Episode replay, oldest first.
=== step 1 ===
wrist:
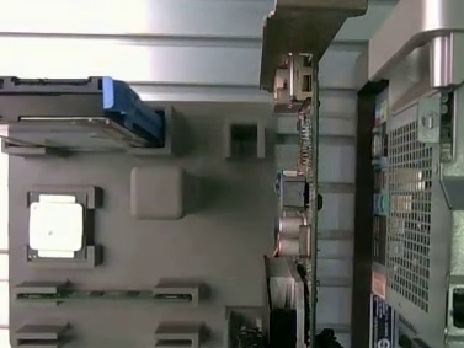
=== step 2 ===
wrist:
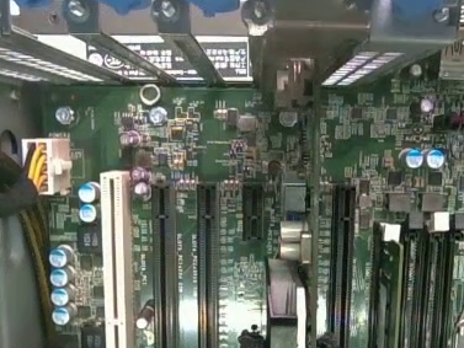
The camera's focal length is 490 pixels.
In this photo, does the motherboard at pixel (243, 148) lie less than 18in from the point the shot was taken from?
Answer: Yes
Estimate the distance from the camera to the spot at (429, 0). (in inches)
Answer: 3.8
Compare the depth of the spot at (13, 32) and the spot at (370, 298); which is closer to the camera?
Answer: spot at (13, 32)
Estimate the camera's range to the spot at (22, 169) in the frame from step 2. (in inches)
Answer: 7.7
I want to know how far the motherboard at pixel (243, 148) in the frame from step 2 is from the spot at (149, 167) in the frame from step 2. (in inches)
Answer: 1.7
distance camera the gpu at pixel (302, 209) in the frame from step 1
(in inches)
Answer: 6.0
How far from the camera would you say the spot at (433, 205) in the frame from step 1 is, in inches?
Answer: 10.0
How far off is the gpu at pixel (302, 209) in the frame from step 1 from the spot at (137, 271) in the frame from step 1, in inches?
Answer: 11.0
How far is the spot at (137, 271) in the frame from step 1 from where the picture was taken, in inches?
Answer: 15.9
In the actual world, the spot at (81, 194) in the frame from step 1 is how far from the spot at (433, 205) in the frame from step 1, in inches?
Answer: 10.6
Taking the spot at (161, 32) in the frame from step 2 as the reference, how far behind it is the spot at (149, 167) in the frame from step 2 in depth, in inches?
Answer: 4.3
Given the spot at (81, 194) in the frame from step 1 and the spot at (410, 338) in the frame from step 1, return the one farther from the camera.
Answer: spot at (81, 194) in the frame from step 1
